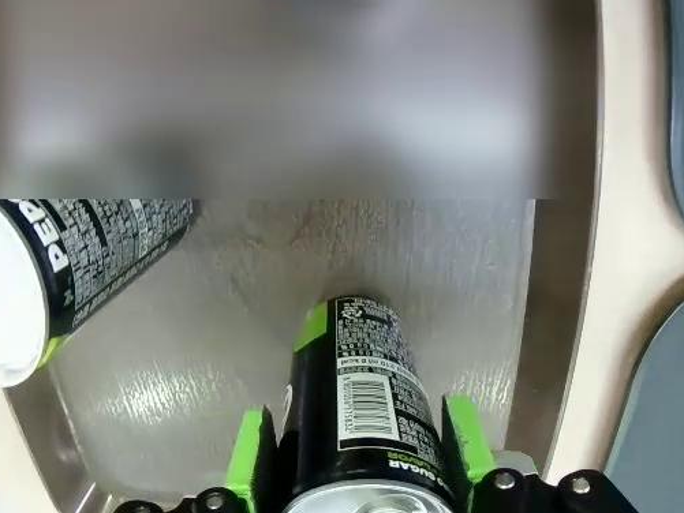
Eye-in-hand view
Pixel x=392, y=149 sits 198 millimeters from the camera.
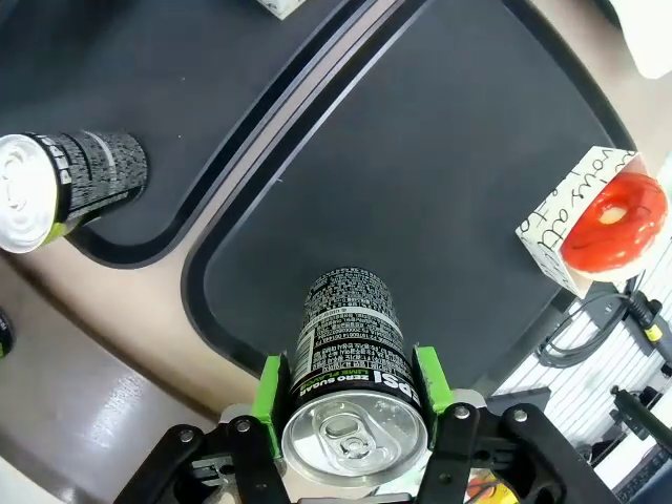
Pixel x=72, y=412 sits 281 millimeters from the camera.
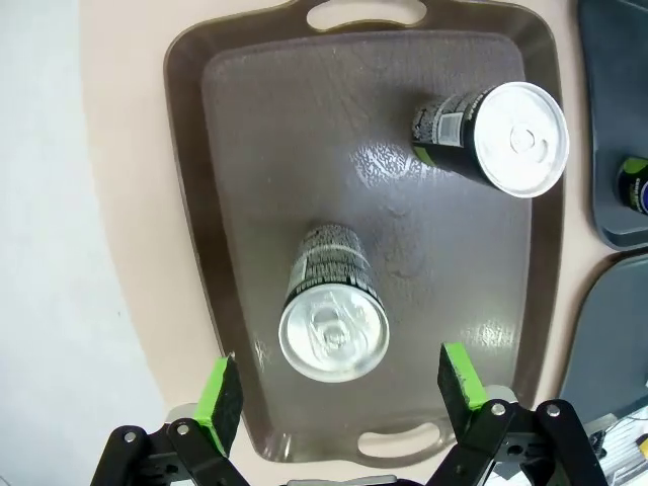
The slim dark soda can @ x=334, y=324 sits 167 millimeters from the camera.
